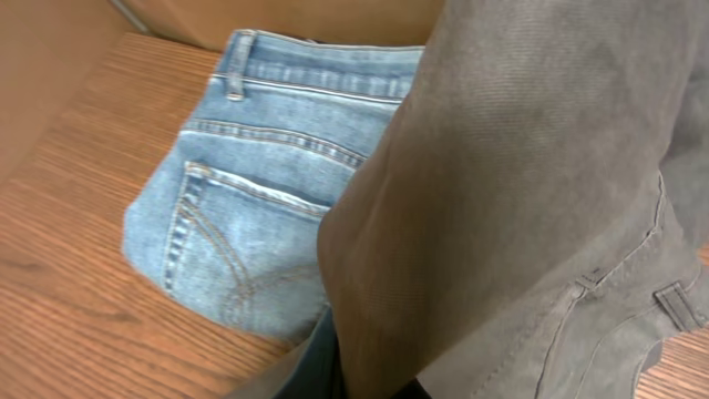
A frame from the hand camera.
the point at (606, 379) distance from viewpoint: 20.5 cm.
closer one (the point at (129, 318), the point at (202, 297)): The point at (202, 297).
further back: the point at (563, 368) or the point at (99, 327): The point at (99, 327).
